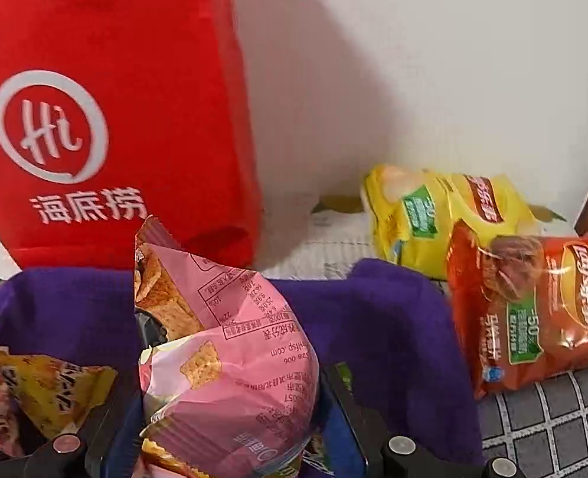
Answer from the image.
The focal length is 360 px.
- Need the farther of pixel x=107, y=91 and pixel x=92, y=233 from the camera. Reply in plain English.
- Between pixel x=107, y=91 and pixel x=92, y=233, the more distant from the lens is pixel x=92, y=233.
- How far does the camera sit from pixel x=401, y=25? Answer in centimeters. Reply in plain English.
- The z-distance from the camera to pixel x=401, y=25 is 26.4 cm.
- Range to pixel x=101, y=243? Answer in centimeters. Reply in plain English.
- Pixel x=101, y=243 has a depth from the camera of 24.7 cm.
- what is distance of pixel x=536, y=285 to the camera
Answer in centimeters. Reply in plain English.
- Measured from the camera, pixel x=536, y=285 is 21.0 cm away.
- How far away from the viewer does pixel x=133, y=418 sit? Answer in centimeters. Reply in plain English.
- From where the picture was taken, pixel x=133, y=418 is about 7.9 cm away.
